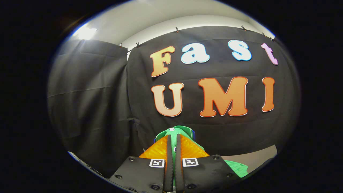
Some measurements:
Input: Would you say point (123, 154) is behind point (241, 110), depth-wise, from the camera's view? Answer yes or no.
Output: Yes
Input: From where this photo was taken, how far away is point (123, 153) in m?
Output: 0.580 meters
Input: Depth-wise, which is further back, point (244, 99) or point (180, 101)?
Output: Point (180, 101)
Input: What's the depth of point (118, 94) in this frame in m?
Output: 0.748 meters
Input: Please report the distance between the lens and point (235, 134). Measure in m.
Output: 0.499 meters
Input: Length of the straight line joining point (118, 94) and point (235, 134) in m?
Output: 1.153 meters
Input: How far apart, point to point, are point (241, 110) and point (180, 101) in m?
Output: 0.500 meters
